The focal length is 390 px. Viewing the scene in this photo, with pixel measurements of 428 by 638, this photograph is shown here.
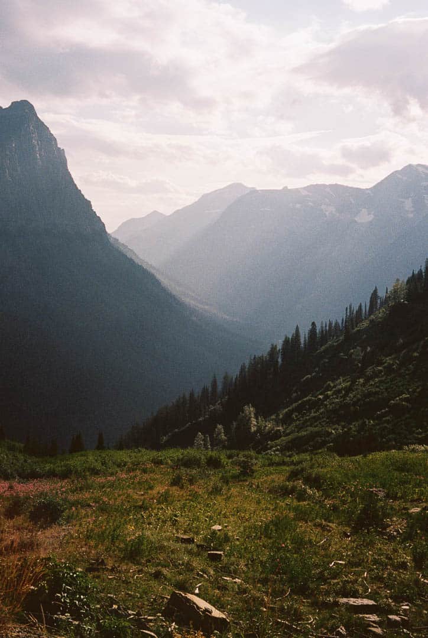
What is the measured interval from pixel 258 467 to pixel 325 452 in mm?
10463

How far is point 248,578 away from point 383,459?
17.9 meters

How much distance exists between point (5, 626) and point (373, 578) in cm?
951

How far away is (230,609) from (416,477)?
49.9 feet

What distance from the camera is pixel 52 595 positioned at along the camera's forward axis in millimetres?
8109

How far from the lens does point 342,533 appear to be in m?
14.7

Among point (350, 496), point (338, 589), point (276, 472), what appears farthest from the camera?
point (276, 472)

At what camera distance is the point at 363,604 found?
30.8ft

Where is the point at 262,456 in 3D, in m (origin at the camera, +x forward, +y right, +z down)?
(41.41, 5.18, 14.77)

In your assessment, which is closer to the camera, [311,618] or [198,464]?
[311,618]

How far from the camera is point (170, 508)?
1794cm

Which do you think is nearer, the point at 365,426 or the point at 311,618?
the point at 311,618

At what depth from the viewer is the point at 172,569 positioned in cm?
1118

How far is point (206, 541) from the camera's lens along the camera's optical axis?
13.8m

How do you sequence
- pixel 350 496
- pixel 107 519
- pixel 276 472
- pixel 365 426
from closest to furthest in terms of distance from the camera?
pixel 107 519
pixel 350 496
pixel 276 472
pixel 365 426

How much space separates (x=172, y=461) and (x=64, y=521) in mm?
20575

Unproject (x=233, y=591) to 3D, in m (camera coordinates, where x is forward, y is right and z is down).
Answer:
(10.18, 0.52, 7.21)

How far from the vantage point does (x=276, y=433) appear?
74625 millimetres

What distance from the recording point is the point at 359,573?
11367 mm

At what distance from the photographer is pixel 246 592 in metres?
10.2

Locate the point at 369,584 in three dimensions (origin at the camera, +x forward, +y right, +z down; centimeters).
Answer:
(1070, 431, 738)

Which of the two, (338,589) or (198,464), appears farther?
(198,464)

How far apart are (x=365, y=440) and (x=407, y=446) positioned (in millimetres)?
5323
